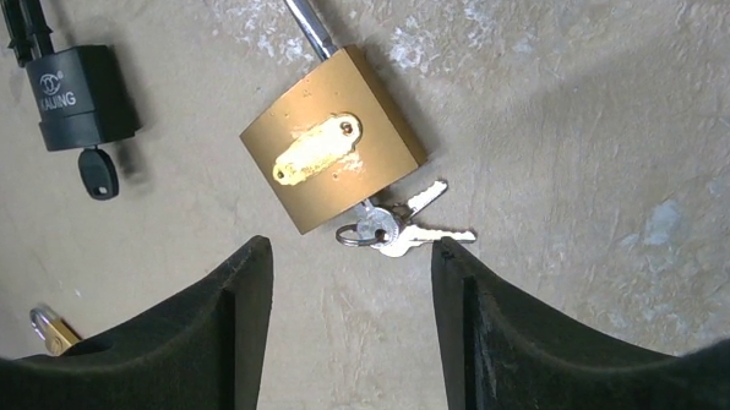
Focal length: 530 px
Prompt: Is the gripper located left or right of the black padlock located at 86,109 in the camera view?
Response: Right

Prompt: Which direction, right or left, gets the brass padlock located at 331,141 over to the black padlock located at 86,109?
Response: Left

